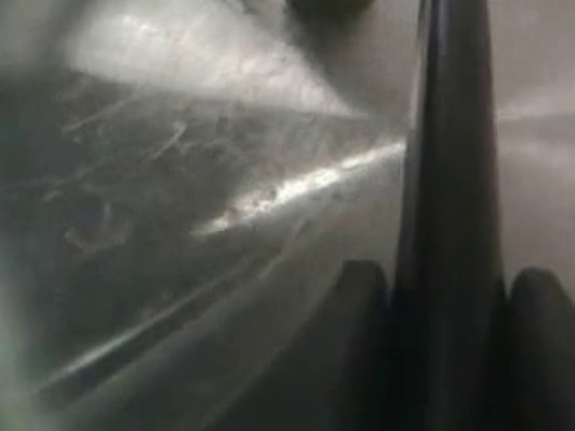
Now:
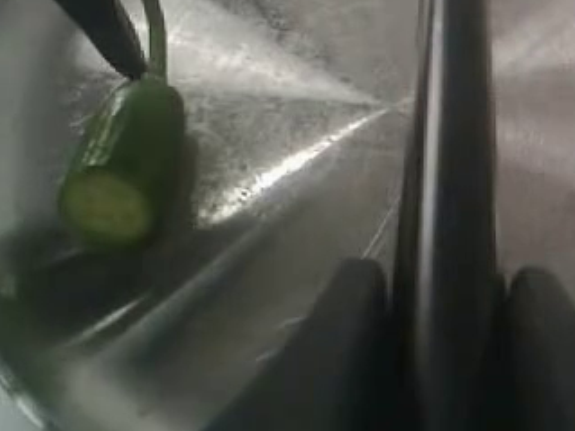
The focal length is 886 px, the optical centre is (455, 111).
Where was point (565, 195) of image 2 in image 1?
out of view
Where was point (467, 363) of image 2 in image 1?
on the gripper
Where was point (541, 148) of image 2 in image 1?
out of view
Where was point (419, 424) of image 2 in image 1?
on the gripper
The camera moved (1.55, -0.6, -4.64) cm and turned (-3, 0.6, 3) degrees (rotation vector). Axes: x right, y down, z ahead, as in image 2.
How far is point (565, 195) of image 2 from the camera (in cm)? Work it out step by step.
In image 1: out of view, so can't triangulate
Depth by eye ≈ 26.9 cm
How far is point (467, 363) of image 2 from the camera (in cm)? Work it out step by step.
In image 1: it moves with the camera, so can't triangulate
Depth by eye ≈ 10.3 cm
